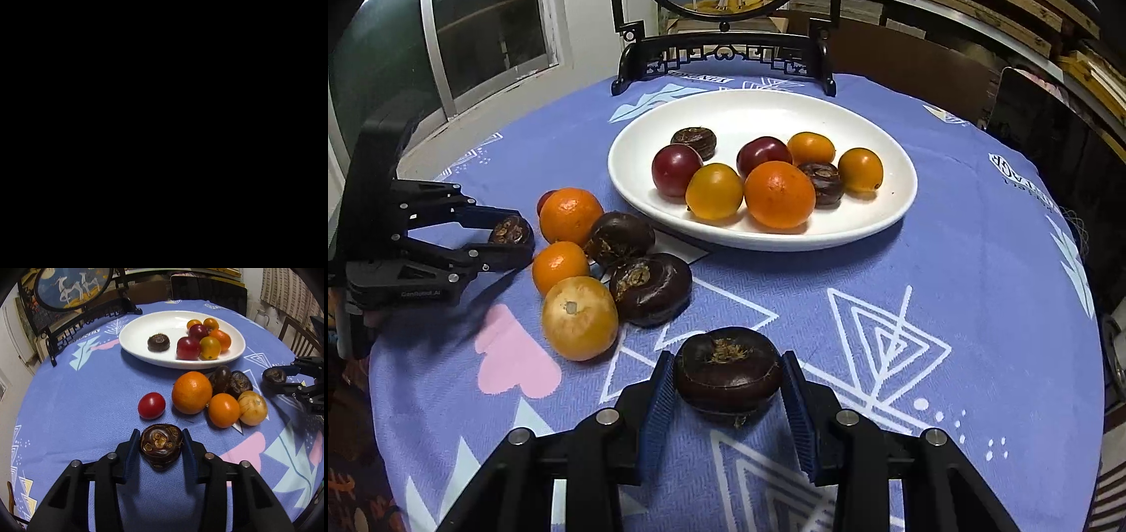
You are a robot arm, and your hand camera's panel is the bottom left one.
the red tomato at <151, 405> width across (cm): 3
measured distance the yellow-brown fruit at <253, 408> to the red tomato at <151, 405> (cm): 11
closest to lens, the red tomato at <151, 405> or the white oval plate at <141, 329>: red tomato
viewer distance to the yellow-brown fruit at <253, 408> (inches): 4
